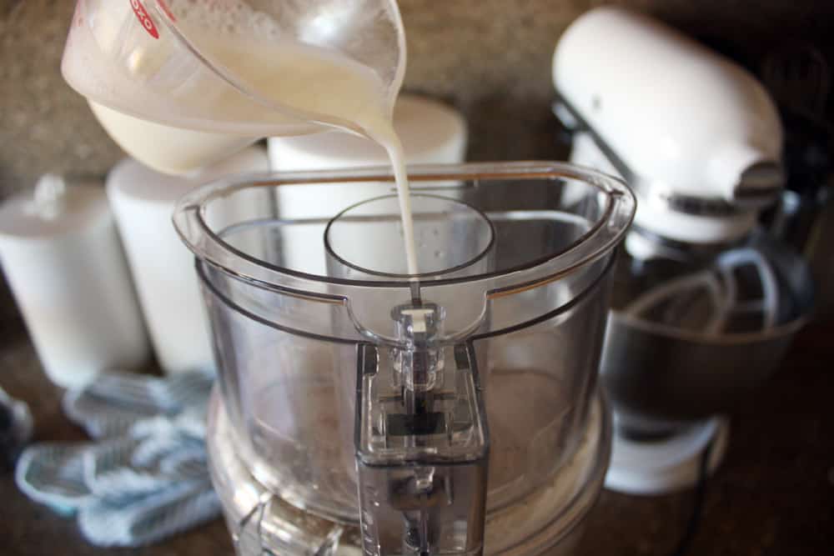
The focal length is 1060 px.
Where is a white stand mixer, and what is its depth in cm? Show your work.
Pixel: (680, 237)
Edge pixels: (653, 20), (696, 480)
Size in the image = √((696 - 653)² + (480 - 20)²) = 462 px
Actual size ≈ 33.3 cm
Depth = focal length × actual size / size in the image = 1060 × 33.3 / 462 = 76.4 cm
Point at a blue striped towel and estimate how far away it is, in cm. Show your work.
Pixel: (128, 460)
Edge pixels: (50, 505), (205, 410)
Size in the image = √((205 - 50)² + (505 - 410)²) = 182 px
Actual size ≈ 14.0 cm
Depth = focal length × actual size / size in the image = 1060 × 14.0 / 182 = 81.5 cm
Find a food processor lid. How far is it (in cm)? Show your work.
Pixel: (430, 285)
Edge pixels: (187, 245), (620, 238)
Size in the image = √((620 - 187)² + (245 - 238)²) = 433 px
Actual size ≈ 23.6 cm
Depth = focal length × actual size / size in the image = 1060 × 23.6 / 433 = 57.8 cm
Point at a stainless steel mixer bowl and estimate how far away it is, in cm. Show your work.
Pixel: (695, 361)
Edge pixels: (612, 403), (812, 299)
Size in the image = √((812 - 612)² + (403 - 299)²) = 225 px
Actual size ≈ 16.3 cm
Depth = focal length × actual size / size in the image = 1060 × 16.3 / 225 = 76.8 cm
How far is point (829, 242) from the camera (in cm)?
95.5
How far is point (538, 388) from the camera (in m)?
0.633
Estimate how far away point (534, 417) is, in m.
0.623
